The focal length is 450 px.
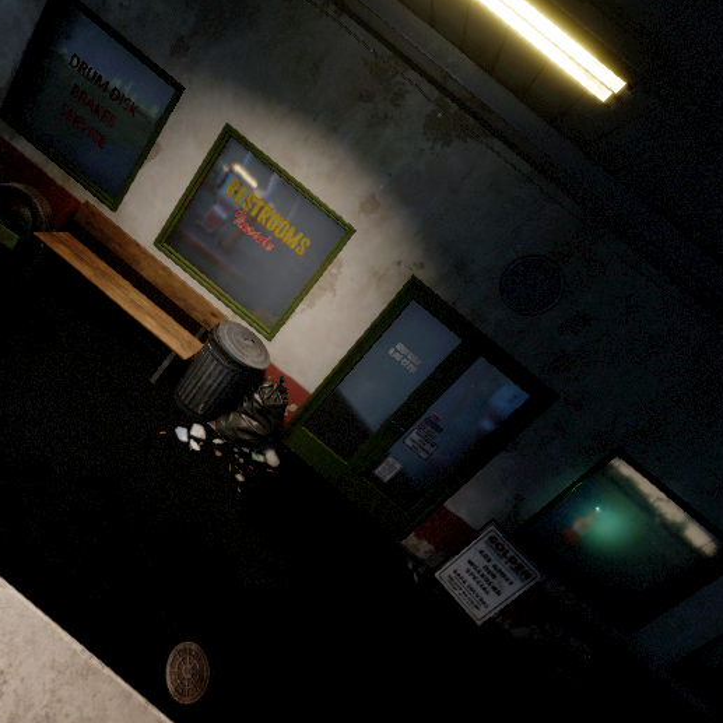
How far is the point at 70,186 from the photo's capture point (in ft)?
15.8

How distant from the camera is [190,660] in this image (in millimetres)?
3002

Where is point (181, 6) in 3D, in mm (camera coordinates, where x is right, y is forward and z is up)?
(-1797, 4119, 3531)

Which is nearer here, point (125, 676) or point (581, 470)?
point (125, 676)

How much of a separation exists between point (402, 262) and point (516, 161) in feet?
4.59

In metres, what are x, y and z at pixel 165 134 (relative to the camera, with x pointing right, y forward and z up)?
(-2.10, 4.51, 2.42)

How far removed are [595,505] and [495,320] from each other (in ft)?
7.62

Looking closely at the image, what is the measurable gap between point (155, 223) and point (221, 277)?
949mm

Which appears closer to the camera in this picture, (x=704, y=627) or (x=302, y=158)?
(x=302, y=158)

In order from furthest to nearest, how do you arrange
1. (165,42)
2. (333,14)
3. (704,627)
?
(704,627), (165,42), (333,14)

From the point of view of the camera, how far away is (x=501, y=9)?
230 centimetres

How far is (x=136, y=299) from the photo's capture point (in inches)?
186

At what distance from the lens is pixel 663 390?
15.1 feet

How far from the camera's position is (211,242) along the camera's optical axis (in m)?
4.84

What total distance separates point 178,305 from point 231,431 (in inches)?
60.0

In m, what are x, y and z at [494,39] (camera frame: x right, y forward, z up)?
(0.96, 3.15, 2.33)

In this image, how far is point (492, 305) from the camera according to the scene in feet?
15.0

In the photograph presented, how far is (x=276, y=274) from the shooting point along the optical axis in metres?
4.85

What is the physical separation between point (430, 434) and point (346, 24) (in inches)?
167

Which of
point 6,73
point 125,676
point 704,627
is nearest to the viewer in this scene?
point 125,676

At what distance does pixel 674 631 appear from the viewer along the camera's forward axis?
17.5ft

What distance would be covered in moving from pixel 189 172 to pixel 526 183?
11.3 ft

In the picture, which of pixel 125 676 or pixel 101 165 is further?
pixel 101 165
